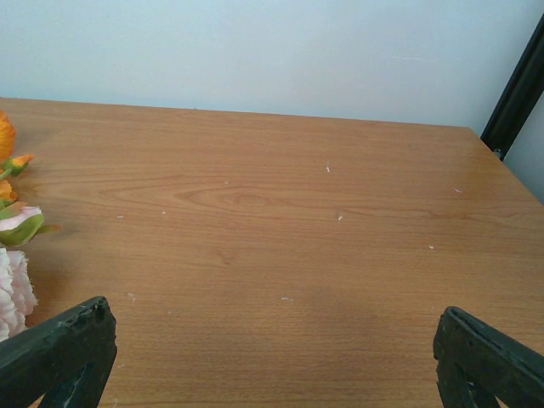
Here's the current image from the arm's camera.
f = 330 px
Q: Pixel [47, 81] or pixel [14, 161]: which one is farther away from the camera?
A: pixel [47, 81]
Q: Tell me the distance from the camera to pixel [438, 240]. Answer in millimetres. A rough figure will do.
A: 277mm
Q: Which is further off, pixel [278, 333] or pixel [417, 176]?
A: pixel [417, 176]
Q: For the log: distance between pixel [14, 161] and pixel [417, 176]? Answer in millimetres. A rough figure will do.
A: 390mm
Q: Find the distance between pixel [61, 304] and the camera. Answer in millimetres. A rough figure will do.
A: 210mm
Q: How far from the camera would you say pixel [518, 155] is? Answer in millimetres. A rough figure will do.
A: 435mm
Q: Please determine how far apart pixel [47, 81] and pixel [278, 333] are. Answer in millimetres. A rough figure will do.
A: 466mm
